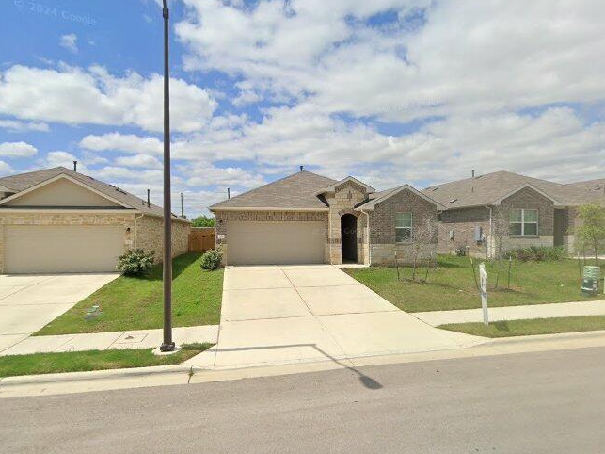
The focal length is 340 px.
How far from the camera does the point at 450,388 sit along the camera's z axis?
5337 mm

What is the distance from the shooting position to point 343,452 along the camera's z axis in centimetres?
377

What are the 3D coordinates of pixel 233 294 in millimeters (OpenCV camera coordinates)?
(-2454, 2417, 12225)

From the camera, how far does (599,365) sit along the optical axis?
616 centimetres

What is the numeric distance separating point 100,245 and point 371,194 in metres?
14.5

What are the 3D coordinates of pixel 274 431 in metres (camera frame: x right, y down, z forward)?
(-0.35, 2.53, 4.21)

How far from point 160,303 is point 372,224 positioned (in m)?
10.8

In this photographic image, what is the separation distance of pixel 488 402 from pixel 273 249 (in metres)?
14.7

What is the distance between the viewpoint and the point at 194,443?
399cm

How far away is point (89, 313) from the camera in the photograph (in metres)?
9.32

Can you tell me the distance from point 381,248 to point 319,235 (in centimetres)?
354

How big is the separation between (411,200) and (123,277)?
14301 mm

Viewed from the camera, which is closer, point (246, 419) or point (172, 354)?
point (246, 419)

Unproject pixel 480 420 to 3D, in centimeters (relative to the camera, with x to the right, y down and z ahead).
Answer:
(227, 247, 438)

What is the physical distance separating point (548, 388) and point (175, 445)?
539cm

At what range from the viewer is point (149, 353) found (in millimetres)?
6735

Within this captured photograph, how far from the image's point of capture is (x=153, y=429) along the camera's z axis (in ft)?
14.1

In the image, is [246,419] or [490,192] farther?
[490,192]

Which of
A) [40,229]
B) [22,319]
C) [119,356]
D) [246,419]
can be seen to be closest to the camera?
[246,419]

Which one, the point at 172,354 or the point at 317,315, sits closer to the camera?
the point at 172,354

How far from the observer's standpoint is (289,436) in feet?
13.4

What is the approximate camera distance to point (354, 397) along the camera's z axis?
5.10 m

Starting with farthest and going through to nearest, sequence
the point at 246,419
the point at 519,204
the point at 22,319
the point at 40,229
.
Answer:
the point at 519,204 > the point at 40,229 > the point at 22,319 > the point at 246,419
